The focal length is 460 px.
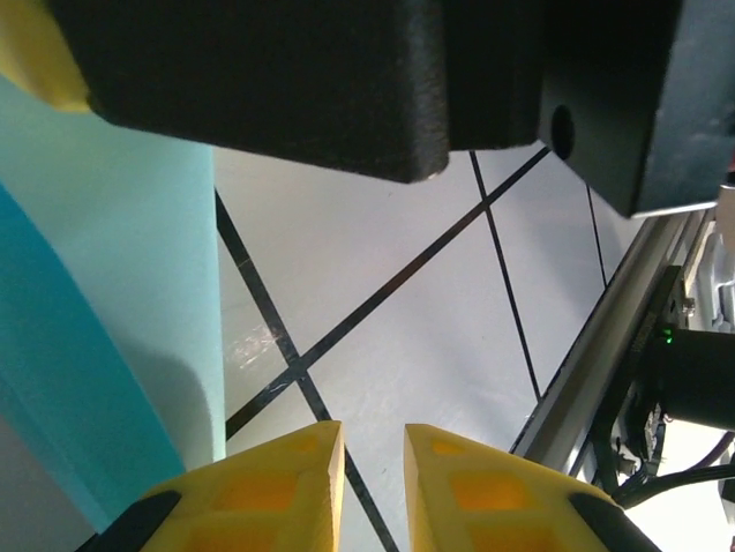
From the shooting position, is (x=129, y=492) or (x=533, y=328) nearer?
(x=129, y=492)

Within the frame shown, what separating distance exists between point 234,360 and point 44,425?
37 mm

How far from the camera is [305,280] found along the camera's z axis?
11.5cm

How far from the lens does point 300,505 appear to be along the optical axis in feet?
0.201

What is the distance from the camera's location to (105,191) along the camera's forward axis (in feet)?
0.271

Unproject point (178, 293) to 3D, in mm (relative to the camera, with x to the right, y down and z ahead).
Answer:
(-39, 4, 93)

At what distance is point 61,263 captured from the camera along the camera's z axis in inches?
2.99

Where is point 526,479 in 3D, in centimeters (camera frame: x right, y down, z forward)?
(2.4, 3.1, 6.8)

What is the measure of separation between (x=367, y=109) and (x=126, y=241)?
2.50 inches

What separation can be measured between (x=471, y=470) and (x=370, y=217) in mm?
78

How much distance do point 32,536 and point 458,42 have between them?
0.099 metres

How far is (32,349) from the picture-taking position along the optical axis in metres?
0.072

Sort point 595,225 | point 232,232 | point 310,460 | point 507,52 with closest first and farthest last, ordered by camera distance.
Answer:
point 507,52 < point 310,460 < point 232,232 < point 595,225

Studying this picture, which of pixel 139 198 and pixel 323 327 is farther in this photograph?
pixel 323 327

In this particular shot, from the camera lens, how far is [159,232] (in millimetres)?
90

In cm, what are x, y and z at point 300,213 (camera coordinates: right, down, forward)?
(-1.7, -1.6, 11.4)

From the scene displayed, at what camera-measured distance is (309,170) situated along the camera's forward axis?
0.116m

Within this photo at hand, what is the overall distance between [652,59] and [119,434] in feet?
0.304

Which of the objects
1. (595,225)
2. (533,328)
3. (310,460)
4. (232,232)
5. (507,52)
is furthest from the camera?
(595,225)

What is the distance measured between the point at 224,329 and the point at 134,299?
0.066 ft

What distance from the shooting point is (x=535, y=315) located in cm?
20.7

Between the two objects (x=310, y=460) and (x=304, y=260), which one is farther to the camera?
(x=304, y=260)

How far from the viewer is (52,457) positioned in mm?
76
